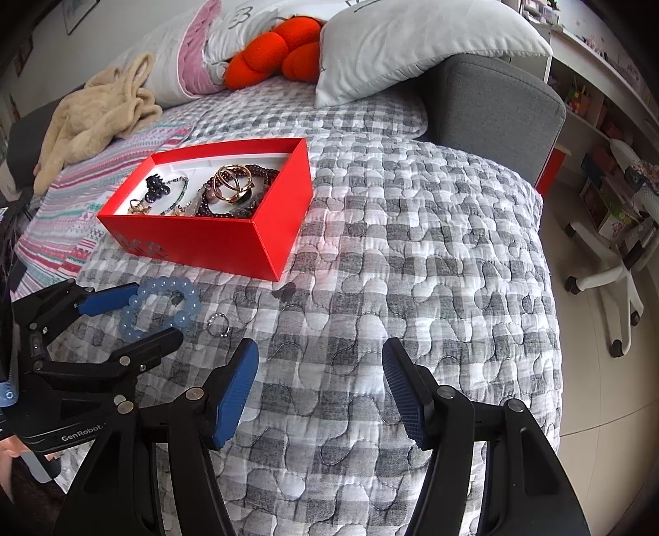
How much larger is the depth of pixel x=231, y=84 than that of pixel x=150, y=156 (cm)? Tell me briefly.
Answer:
Around 35cm deeper.
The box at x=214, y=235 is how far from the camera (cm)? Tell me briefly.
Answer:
Estimated at 14cm.
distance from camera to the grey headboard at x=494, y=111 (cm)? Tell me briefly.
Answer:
Depth: 22cm.
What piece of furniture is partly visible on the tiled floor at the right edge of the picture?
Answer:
A white swivel chair on wheels
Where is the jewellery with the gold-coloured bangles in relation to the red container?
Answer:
The gold-coloured bangles are inside the red container.
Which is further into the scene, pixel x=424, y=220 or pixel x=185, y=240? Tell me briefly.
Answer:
It's pixel x=424, y=220.
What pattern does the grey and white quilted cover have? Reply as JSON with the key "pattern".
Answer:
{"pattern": "checked"}
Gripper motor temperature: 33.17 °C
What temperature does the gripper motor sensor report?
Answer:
The gripper motor sensor reports 33.17 °C.
